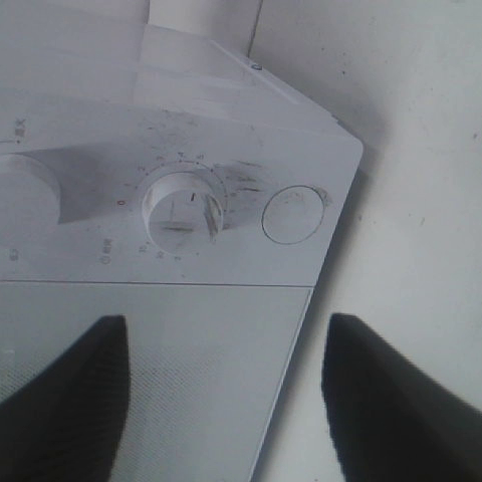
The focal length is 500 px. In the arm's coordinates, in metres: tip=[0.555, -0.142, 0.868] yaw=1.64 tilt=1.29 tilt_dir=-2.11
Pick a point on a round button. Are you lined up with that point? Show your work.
Round button: pixel (295, 215)
Spot straight below the gripper: right of the picture
Gap right in the picture ≈ -0.114 m
Gap up in the picture ≈ 0.066 m
Picture right, in the arm's axes = (cos(yaw), sin(yaw)) = (cos(1.64), sin(1.64)) = (-0.069, 0.998)
Picture up, in the arm's axes = (-sin(yaw), cos(yaw)) = (-0.998, -0.069)
Move = gap right × picture right + gap up × picture up = -0.114 × (-0.069, 0.998) + 0.066 × (-0.998, -0.069) = (-0.058, -0.118) m
Target = tip + move = (0.555, -0.142) + (-0.058, -0.118) = (0.497, -0.260) m
Length of the move = √((-0.058)² + (-0.118)²) = 0.131 m
Lined up (within 0.02 m)? 0.131 ≥ 0.02, so no
